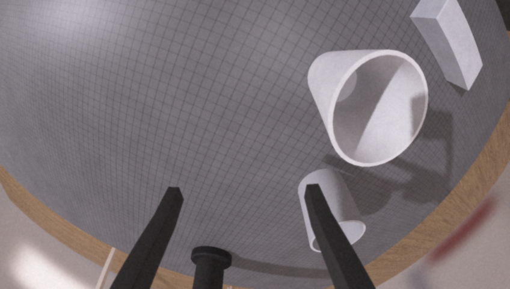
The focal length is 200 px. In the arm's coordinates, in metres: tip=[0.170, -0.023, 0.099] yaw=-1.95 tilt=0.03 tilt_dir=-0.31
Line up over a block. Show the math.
Block: at (445, 41)
Spot straight below the gripper: (247, 116)
Gap right in the image ≈ 0.218 m
Gap up in the image ≈ 0.110 m
Image right, in the arm's axes = (cos(yaw), sin(yaw)) = (cos(-1.95), sin(-1.95)) = (-0.370, -0.929)
Image up, in the arm's axes = (-sin(yaw), cos(yaw)) = (0.929, -0.370)
Move = gap right · image right + gap up · image up = 0.218 · (-0.370, -0.929) + 0.110 · (0.929, -0.370) = (0.022, -0.243) m
Target = tip + move = (0.170, -0.023) + (0.022, -0.243) = (0.192, -0.266) m
Length of the move = √(0.022² + (-0.243)²) = 0.244 m
Lined up before the move (within 0.02 m)? 0.244 ≥ 0.02, so no
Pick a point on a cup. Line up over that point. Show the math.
Cup: at (369, 102)
Spot straight below the gripper: (247, 116)
Gap right in the image ≈ 0.121 m
Gap up in the image ≈ 0.029 m
Image right, in the arm's axes = (cos(yaw), sin(yaw)) = (cos(-1.95), sin(-1.95)) = (-0.370, -0.929)
Image up, in the arm's axes = (-sin(yaw), cos(yaw)) = (0.929, -0.370)
Move = gap right · image right + gap up · image up = 0.121 · (-0.370, -0.929) + 0.029 · (0.929, -0.370) = (-0.018, -0.123) m
Target = tip + move = (0.170, -0.023) + (-0.018, -0.123) = (0.152, -0.146) m
Length of the move = √((-0.018)² + (-0.123)²) = 0.124 m
Lined up before the move (within 0.02 m)? 0.124 ≥ 0.02, so no
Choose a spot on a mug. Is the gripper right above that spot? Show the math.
Mug: at (336, 203)
Spot straight below the gripper: (247, 116)
Gap right in the image ≈ 0.096 m
Gap up in the image ≈ -0.079 m
Image right, in the arm's axes = (cos(yaw), sin(yaw)) = (cos(-1.95), sin(-1.95)) = (-0.370, -0.929)
Image up, in the arm's axes = (-sin(yaw), cos(yaw)) = (0.929, -0.370)
Move = gap right · image right + gap up · image up = 0.096 · (-0.370, -0.929) + (-0.079) · (0.929, -0.370) = (-0.109, -0.060) m
Target = tip + move = (0.170, -0.023) + (-0.109, -0.060) = (0.061, -0.083) m
Length of the move = √((-0.109)² + (-0.060)²) = 0.124 m
Lined up (within 0.02 m)? 0.124 ≥ 0.02, so no
